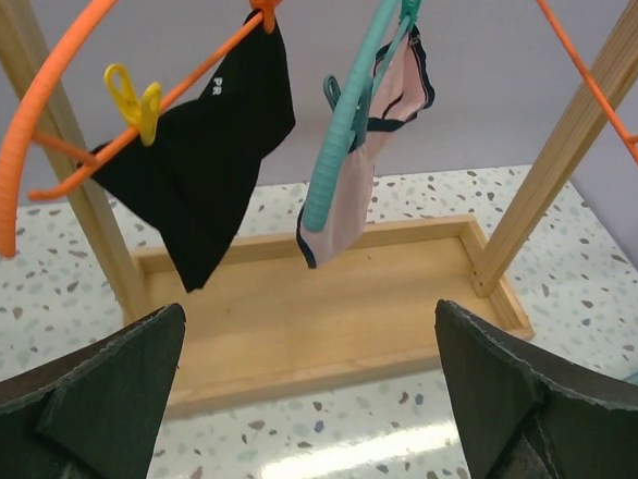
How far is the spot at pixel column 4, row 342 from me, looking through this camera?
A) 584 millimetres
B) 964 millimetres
A
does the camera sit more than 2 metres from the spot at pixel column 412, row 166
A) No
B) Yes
A
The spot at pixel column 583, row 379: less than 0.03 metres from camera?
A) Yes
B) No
B
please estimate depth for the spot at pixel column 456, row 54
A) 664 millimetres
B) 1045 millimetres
A
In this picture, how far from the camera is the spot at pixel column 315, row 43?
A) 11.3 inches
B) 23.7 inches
B
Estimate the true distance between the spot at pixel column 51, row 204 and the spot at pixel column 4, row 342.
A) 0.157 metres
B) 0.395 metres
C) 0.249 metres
C
